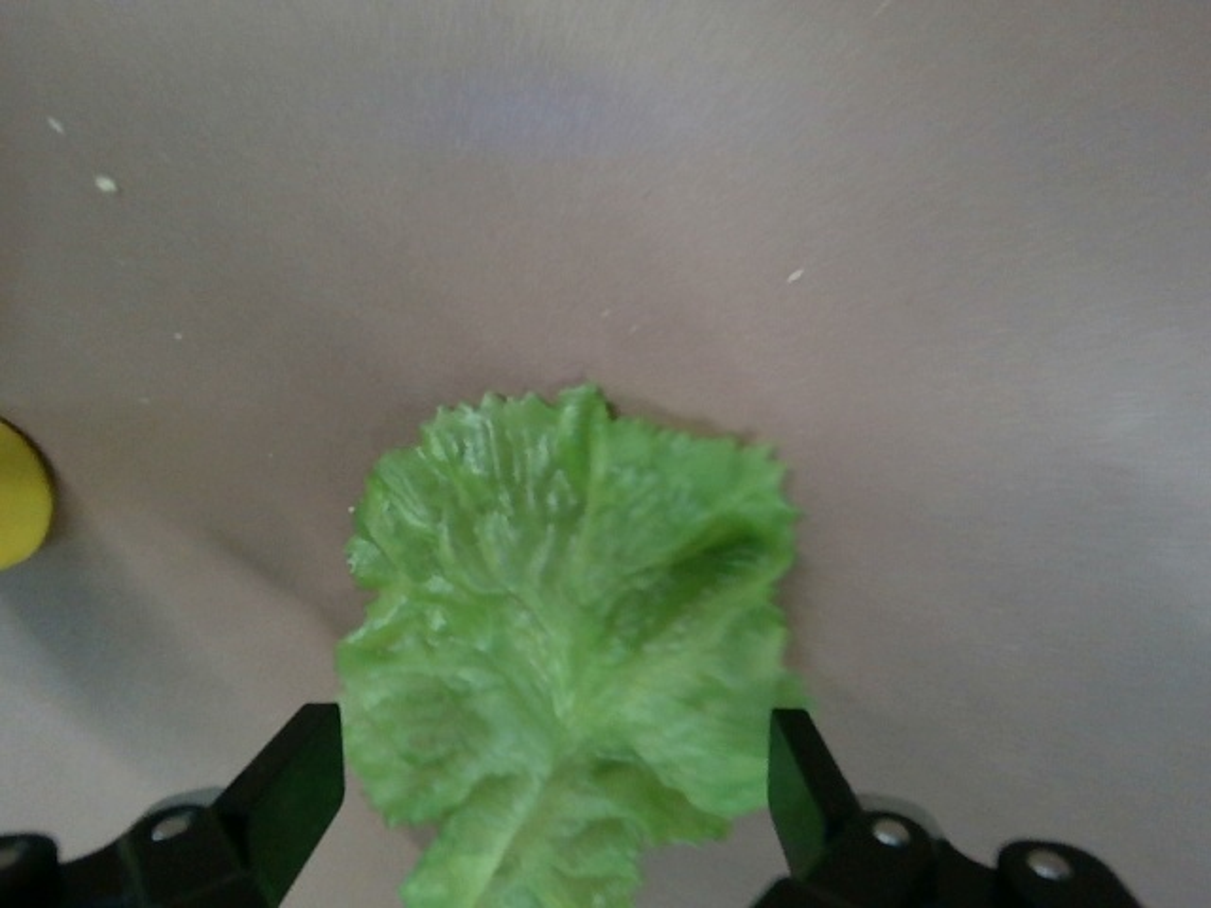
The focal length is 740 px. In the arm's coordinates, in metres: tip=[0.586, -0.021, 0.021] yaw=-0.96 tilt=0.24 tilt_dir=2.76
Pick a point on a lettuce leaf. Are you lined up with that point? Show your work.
Lettuce leaf: at (564, 676)
Spot straight below the gripper: (571, 703)
Error right in the picture ≈ -0.002 m
Error up in the picture ≈ 0.006 m
Picture right, in the arm's axes = (cos(yaw), sin(yaw)) = (cos(-0.96), sin(-0.96)) = (0.574, -0.819)
Picture up, in the arm's axes = (-sin(yaw), cos(yaw)) = (0.819, 0.574)
Move = error right * picture right + error up * picture up = -0.002 * (0.574, -0.819) + 0.006 * (0.819, 0.574) = (0.004, 0.005) m
Goal = tip + move = (0.586, -0.021) + (0.004, 0.005) = (0.590, -0.016) m
Length of the move = sqrt(0.004^2 + 0.005^2) = 0.006 m
Lined up (within 0.02 m)? 0.006 < 0.02, so yes
